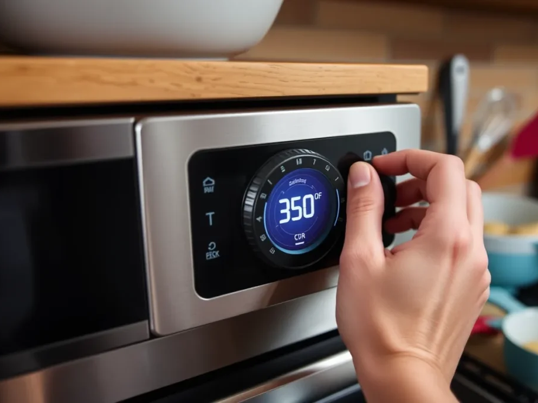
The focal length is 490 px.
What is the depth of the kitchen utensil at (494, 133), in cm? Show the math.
Edges: (505, 88), (470, 179)
Real span ≈ 22.1 cm
Apparent span = √((505 − 470)² + (179 − 88)²) = 97 px
Depth = focal length × real span ÷ apparent span = 490 × 22.1 ÷ 97 = 111.6 cm
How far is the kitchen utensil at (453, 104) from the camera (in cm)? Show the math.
Edges: (455, 54), (449, 154)
Real span ≈ 20.4 cm
Apparent span = √((455 − 449)² + (154 − 54)²) = 100 px
Depth = focal length × real span ÷ apparent span = 490 × 20.4 ÷ 100 = 100.0 cm
